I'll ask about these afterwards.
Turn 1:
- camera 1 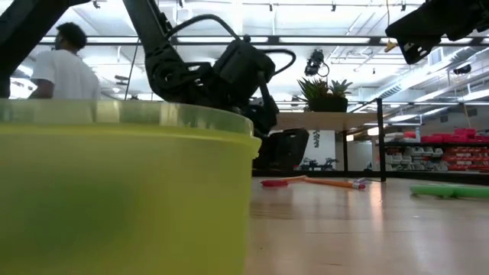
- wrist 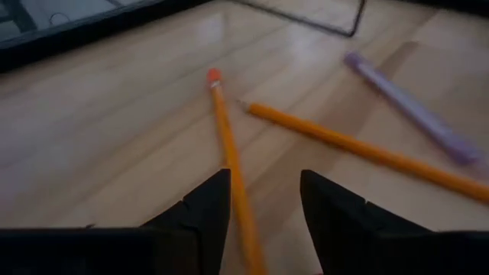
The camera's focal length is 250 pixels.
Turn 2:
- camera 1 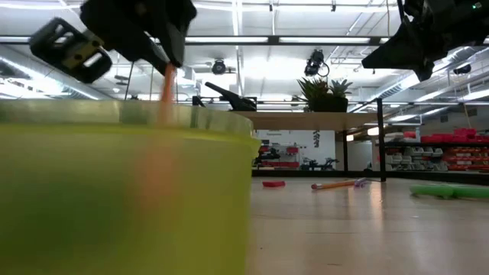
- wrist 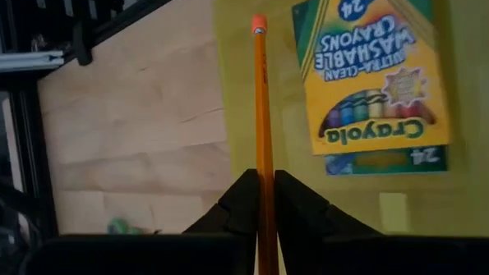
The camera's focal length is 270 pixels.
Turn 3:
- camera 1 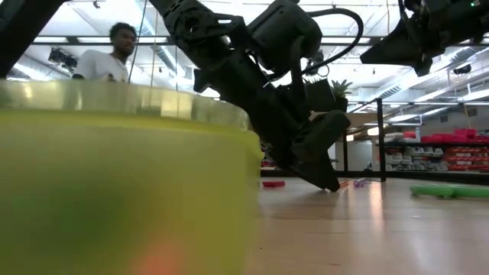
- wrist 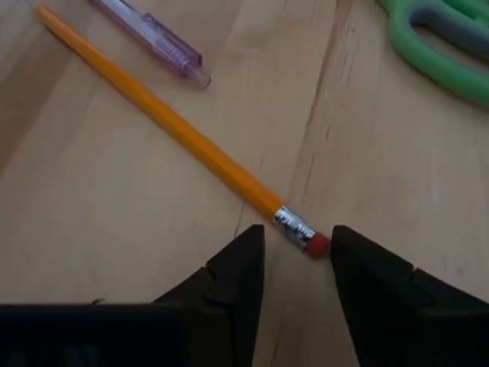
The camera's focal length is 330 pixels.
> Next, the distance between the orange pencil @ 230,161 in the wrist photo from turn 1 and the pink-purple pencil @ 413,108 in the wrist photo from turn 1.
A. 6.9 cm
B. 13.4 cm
B.
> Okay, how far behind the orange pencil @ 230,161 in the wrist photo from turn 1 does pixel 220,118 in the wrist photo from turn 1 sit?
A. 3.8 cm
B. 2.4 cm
B.
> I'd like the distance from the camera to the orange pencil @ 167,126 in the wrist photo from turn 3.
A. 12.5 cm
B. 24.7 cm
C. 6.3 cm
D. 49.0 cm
A.
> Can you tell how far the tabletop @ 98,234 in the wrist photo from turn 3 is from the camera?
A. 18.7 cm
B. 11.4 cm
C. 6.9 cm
B.
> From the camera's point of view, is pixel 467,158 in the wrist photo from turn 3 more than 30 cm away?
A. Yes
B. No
B.
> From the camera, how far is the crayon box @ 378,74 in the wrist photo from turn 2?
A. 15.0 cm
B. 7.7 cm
A.
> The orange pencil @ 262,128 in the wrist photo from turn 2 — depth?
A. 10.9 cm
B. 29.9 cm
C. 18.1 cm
A.
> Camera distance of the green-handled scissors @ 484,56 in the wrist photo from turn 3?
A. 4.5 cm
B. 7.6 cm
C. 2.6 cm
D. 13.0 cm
D.
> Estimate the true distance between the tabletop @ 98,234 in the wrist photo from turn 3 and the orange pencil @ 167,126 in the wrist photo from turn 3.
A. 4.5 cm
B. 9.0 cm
A.
